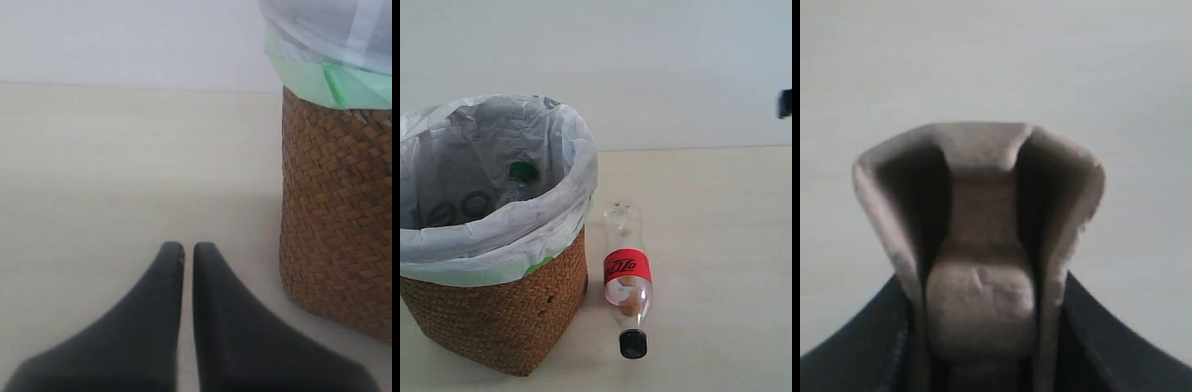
Question: depth of the surface at x=1126, y=99
Answer: 0.410 metres

Question: Depth estimate for the surface at x=1055, y=100, please.
Answer: 0.399 metres

Question: The surface at x=838, y=354 is how far from the camera?
Answer: 0.070 metres

